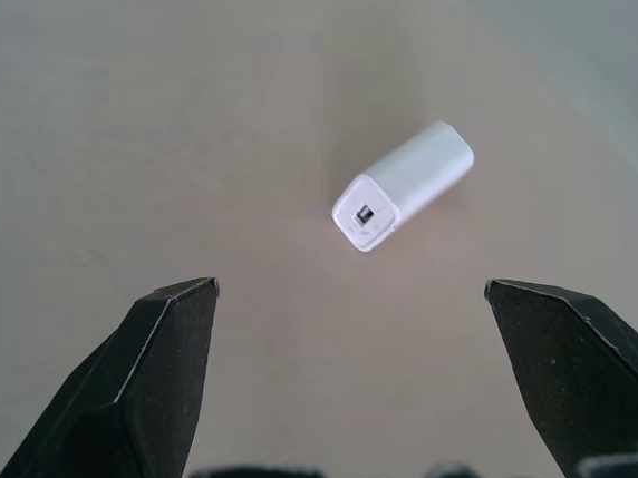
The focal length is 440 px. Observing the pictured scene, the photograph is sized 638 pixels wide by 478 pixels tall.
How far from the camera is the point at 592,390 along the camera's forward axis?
0.067 metres

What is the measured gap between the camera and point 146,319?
0.230 ft

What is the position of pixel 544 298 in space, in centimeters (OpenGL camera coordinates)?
(4.1, -1.1, -8.0)

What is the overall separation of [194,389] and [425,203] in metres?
0.109

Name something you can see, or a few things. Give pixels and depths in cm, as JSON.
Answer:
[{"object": "charger", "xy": [403, 185], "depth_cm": 15.3}]

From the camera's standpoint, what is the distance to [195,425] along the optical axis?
8.3 cm

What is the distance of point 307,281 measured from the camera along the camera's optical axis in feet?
0.554

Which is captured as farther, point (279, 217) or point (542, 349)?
point (279, 217)

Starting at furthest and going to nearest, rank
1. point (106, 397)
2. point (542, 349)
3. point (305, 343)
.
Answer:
point (305, 343) → point (542, 349) → point (106, 397)

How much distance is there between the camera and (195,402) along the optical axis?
8.5cm

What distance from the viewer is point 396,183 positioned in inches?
5.98

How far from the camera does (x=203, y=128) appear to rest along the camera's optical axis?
0.179 metres

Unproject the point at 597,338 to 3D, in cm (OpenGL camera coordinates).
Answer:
(4.3, -1.5, -6.7)

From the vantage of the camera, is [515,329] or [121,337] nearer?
[121,337]

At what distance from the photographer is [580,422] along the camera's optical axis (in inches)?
2.75

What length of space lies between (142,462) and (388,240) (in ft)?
0.457
